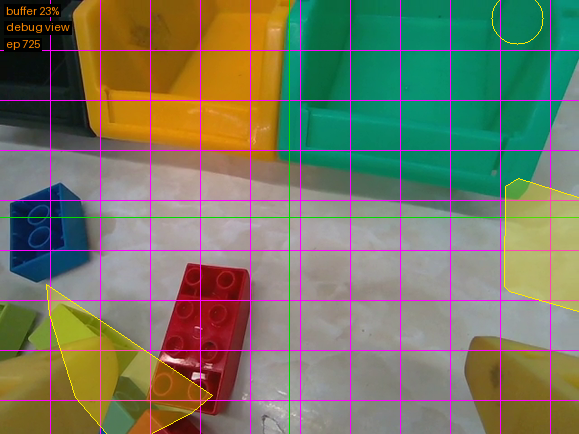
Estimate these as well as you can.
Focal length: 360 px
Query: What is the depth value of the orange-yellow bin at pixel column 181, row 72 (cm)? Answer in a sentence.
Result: The depth is 27.5 cm.
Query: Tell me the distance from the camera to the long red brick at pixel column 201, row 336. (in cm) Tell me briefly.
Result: Roughly 15.8 cm.
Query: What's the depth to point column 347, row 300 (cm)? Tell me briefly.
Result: 17.8 cm, roughly.
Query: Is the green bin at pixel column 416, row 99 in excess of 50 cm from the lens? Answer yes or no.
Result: no
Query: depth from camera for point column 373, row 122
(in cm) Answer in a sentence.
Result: Its depth is about 17.2 cm.
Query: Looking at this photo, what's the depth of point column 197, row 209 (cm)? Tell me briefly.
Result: About 21.7 cm.
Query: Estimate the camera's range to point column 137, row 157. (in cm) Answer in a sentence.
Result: That's 24.5 cm.
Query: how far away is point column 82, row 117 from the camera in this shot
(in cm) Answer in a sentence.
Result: The depth is 21.6 cm.
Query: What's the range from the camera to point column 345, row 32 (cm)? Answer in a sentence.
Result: I'd estimate 25.5 cm.
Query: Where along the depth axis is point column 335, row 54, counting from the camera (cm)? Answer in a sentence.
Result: Its depth is about 23.4 cm.
